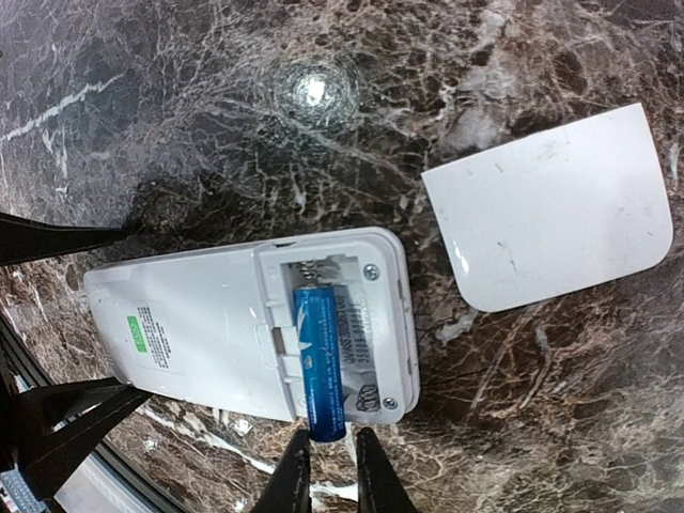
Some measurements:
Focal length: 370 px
What's the camera depth reading for the spot at pixel column 171, row 483? Use a full sentence. -> The distance between the lens and the spot at pixel column 171, row 483 is 186 mm.
Compute the depth of the spot at pixel column 317, row 418 in camera coordinates. Use a full sentence. -> In this image, the depth of the spot at pixel column 317, row 418 is roughly 87 mm.
How far does the camera sit from the spot at pixel column 30, row 141? Use a full sentence. -> The spot at pixel column 30, row 141 sits 172 mm from the camera.
Range to the spot at pixel column 481, row 250? Use a full sentence. -> The scene depth at the spot at pixel column 481, row 250 is 76 mm.
